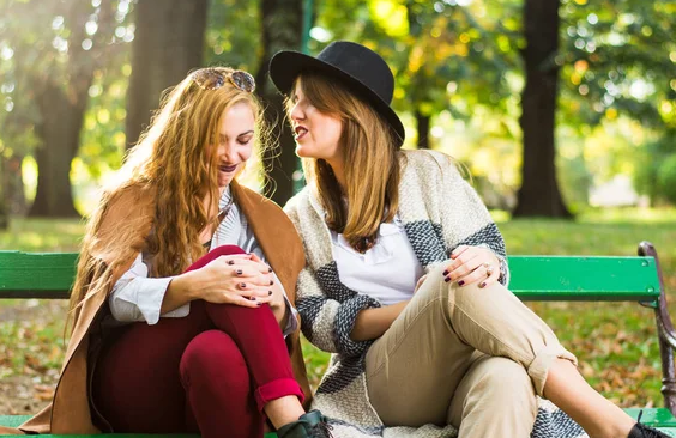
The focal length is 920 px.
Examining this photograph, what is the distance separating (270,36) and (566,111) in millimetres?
15975

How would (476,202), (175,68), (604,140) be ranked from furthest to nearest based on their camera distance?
1. (604,140)
2. (175,68)
3. (476,202)

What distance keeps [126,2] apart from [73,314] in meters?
8.83

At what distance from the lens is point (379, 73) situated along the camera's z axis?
150 inches

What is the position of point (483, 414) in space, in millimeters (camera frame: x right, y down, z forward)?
(460, 619, 2904)

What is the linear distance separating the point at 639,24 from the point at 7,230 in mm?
12659

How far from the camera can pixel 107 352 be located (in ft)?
10.8

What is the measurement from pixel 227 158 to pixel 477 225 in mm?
1036

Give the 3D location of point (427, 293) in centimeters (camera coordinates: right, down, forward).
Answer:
(31, 26, 321)

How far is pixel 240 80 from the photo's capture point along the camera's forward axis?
359 cm

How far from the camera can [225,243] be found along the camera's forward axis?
11.9ft

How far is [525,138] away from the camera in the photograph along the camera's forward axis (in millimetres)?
19435

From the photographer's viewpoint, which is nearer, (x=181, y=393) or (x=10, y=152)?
(x=181, y=393)

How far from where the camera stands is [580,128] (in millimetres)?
26036

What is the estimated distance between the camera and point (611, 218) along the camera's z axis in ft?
82.8

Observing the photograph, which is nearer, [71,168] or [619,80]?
[619,80]

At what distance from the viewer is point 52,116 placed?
24195mm

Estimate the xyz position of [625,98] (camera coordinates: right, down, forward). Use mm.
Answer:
(5873, -2464, 18762)

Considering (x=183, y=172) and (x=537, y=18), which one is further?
(x=537, y=18)

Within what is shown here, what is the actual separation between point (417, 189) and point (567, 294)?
811 millimetres

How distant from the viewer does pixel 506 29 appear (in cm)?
1875

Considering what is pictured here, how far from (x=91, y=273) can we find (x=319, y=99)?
1.16 m

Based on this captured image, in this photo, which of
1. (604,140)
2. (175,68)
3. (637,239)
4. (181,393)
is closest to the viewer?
(181,393)
